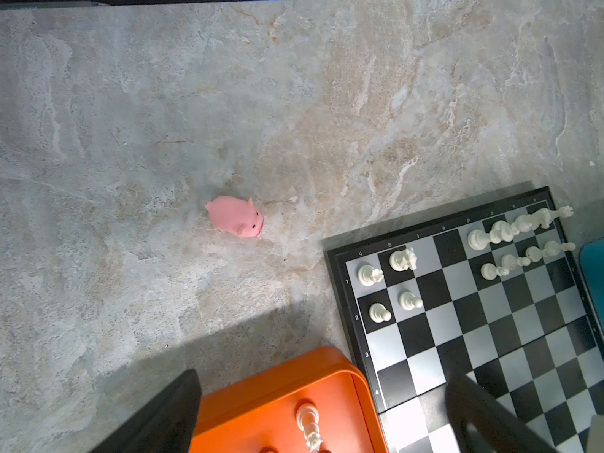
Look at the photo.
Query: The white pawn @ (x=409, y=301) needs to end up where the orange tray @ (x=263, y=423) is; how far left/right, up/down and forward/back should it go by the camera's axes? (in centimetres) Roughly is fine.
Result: left: 13; down: 9; back: 2
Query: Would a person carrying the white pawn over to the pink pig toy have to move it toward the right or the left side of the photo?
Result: left
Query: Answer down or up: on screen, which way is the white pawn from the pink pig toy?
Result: down
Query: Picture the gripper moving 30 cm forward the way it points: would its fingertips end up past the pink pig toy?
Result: Yes.
